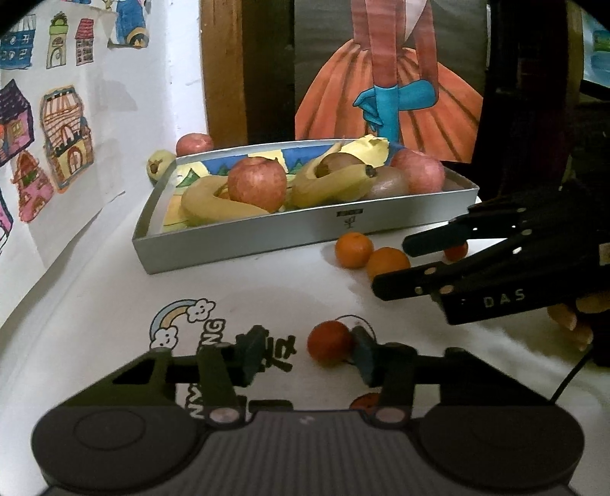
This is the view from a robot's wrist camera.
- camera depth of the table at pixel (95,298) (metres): 0.19
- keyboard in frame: no
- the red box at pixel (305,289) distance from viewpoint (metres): not in view
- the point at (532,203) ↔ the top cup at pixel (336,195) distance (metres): no top cup in view
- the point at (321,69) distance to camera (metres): 0.60
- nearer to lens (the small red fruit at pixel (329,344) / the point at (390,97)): small red fruit at pixel (329,344)
